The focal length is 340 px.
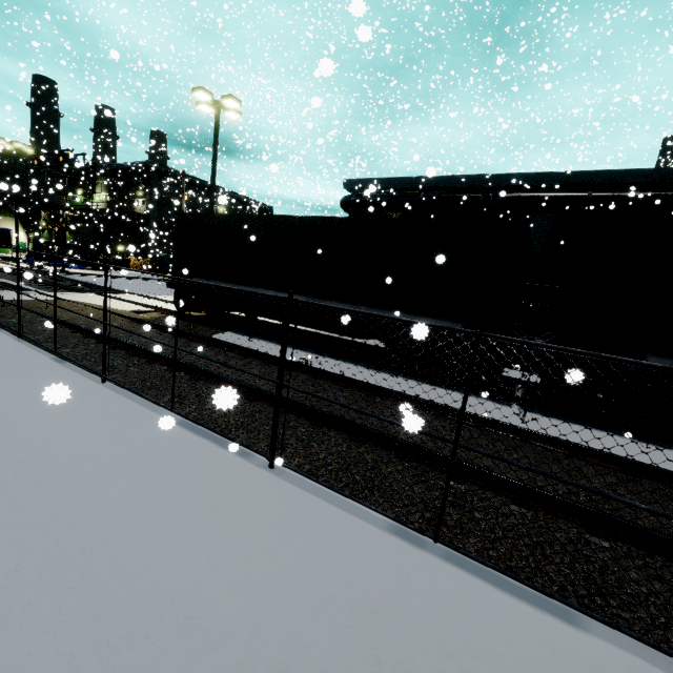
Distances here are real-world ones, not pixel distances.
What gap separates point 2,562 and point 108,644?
127cm

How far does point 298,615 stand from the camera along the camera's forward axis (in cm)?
245

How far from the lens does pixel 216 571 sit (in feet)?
8.89

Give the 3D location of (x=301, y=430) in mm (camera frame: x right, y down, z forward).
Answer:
(-534, 1426, 5098)

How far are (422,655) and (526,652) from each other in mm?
773

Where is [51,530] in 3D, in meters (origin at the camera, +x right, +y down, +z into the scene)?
(-2.46, 1.67, 2.90)

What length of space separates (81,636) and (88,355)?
6.66 m

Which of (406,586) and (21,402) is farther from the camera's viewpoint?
(21,402)

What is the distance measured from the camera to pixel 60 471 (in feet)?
11.9

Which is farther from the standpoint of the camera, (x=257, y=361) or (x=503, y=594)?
(x=257, y=361)

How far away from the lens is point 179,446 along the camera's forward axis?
4484 millimetres

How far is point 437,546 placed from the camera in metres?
3.33

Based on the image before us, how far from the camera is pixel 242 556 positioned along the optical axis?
2.89m

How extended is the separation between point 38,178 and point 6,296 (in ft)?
68.7

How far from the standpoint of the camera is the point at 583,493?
4.40 meters

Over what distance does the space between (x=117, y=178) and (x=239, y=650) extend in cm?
6301

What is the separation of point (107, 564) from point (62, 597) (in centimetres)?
30

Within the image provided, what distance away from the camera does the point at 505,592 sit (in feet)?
9.50

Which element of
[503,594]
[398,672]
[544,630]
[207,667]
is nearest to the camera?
[207,667]

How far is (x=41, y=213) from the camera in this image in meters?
27.8

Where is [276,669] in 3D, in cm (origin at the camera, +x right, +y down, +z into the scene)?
(-38, 208, 210)

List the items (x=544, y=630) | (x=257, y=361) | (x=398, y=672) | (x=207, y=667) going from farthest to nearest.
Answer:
(x=257, y=361) > (x=544, y=630) > (x=398, y=672) > (x=207, y=667)
